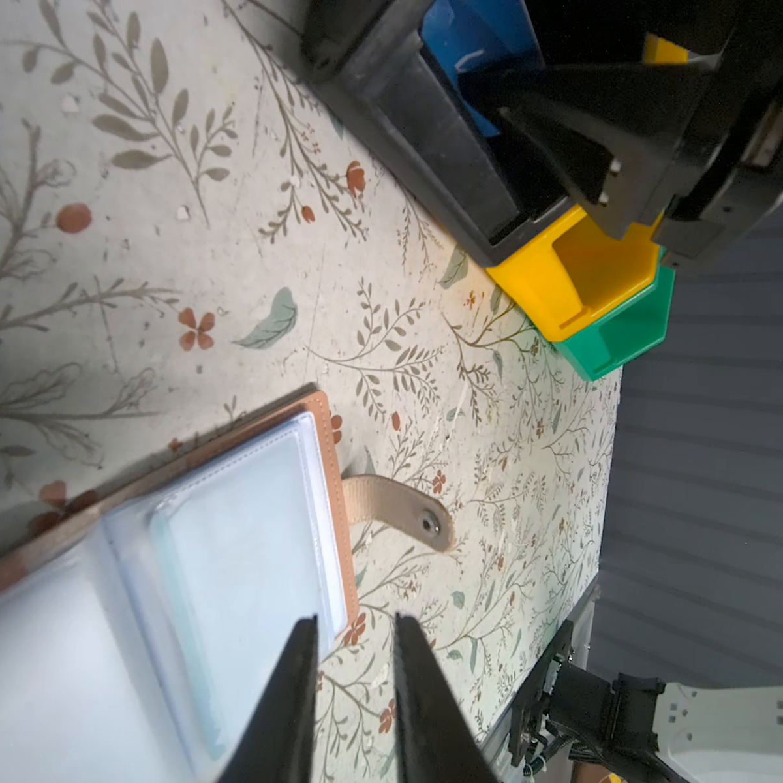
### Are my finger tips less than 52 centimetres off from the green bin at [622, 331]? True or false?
True

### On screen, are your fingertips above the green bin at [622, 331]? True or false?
False.

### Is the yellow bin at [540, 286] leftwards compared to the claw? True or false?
False

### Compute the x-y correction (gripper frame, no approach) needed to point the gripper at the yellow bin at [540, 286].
The in-plane displacement from the gripper axis to the yellow bin at [540, 286] amounts to 104 millimetres to the right and 27 millimetres up.

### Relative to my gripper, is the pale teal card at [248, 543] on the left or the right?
To bring the tool in line with the pale teal card at [248, 543], nudge it left.

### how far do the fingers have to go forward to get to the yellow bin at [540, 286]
Only counting the approach direction, the yellow bin at [540, 286] is forward of the fingertip plane by 180 millimetres.

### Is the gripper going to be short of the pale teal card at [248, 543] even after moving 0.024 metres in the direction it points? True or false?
True

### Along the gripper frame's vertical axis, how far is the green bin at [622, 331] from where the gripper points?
The TCP, moving up or down in the tool frame to center on the green bin at [622, 331], needs to go 40 millimetres down.

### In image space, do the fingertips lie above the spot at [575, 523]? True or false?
False.

